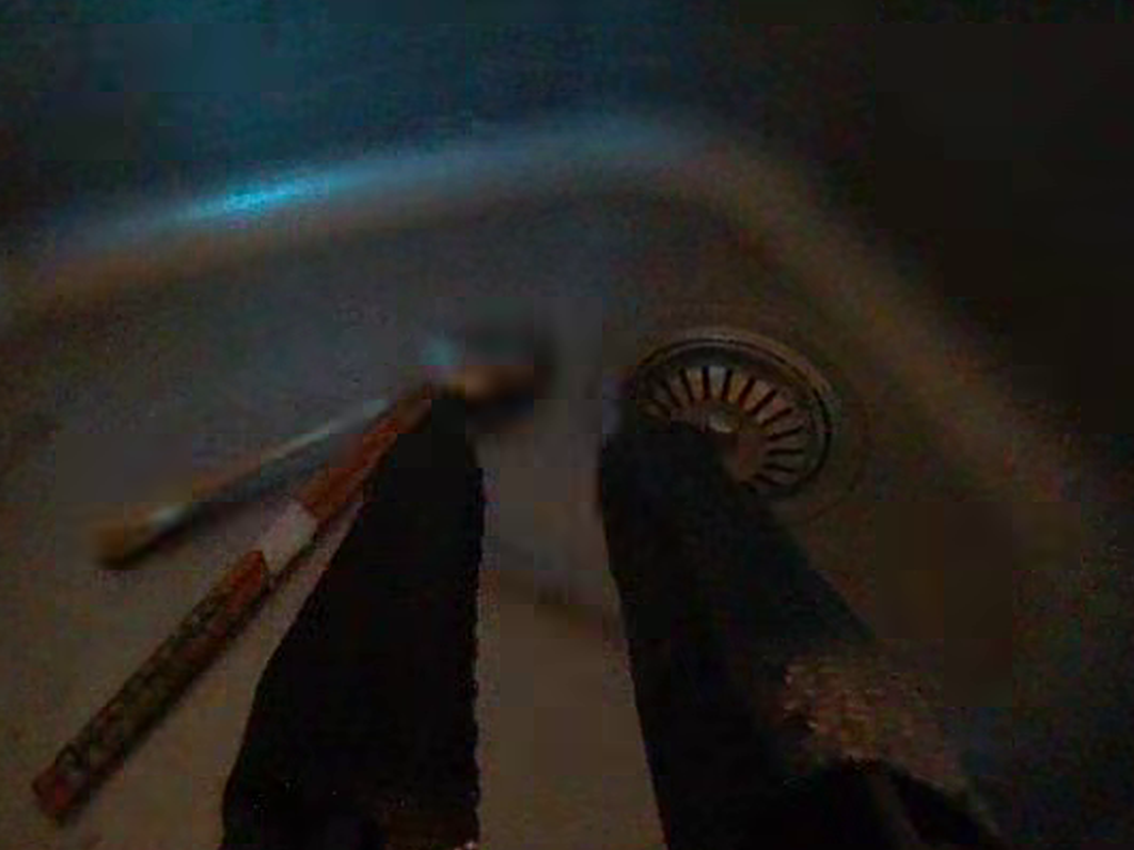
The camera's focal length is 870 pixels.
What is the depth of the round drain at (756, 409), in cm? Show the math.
Real span ≈ 7.8 cm
Edge pixels: (663, 346), (825, 456)
Span in the image = √((825 - 663)² + (456 - 346)²) = 196 px
Depth = focal length × real span / span in the image = 870 × 7.8 / 196 = 34.6 cm
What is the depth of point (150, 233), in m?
0.37
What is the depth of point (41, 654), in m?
0.28
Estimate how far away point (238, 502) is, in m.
0.32
